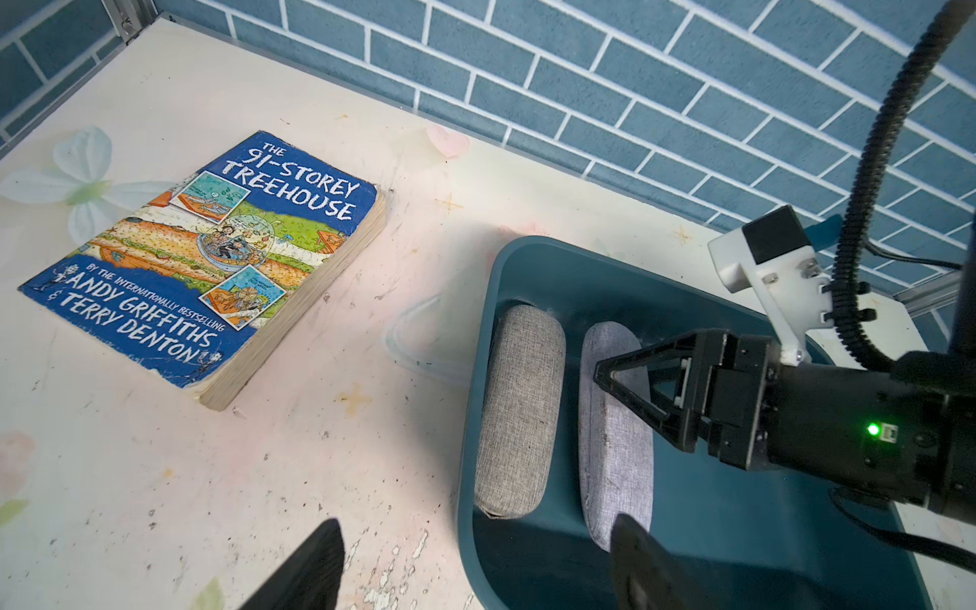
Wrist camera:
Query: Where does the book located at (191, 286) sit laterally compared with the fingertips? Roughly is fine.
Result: 192 millimeters left.
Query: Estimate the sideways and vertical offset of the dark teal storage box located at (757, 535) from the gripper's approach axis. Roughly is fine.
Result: 249 millimeters right / 204 millimeters down.
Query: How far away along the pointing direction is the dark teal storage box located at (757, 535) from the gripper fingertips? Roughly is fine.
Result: 128 millimeters.
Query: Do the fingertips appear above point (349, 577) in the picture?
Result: Yes.
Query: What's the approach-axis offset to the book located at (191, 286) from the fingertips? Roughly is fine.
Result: 153 millimeters.
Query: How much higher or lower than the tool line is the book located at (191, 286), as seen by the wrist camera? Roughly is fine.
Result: 6 millimeters up.
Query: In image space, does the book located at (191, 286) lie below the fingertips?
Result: No.
